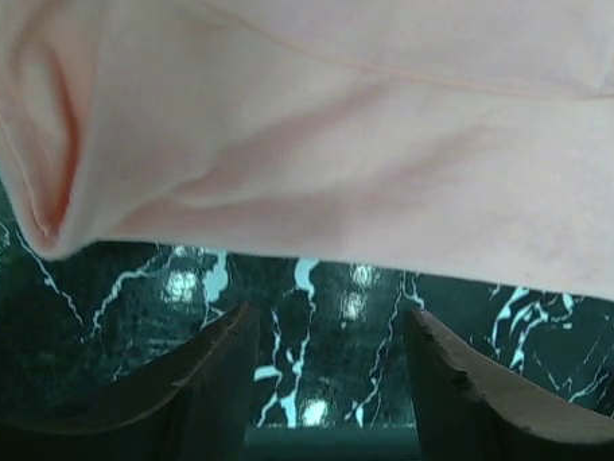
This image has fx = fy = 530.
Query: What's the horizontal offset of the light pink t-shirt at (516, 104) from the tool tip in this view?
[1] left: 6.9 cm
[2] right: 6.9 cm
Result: [2] right: 6.9 cm
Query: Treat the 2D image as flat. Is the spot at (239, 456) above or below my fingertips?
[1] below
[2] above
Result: [1] below
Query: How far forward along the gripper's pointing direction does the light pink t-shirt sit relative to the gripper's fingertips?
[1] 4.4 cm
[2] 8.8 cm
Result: [2] 8.8 cm
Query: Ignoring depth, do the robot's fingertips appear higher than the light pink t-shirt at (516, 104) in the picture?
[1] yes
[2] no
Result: [2] no
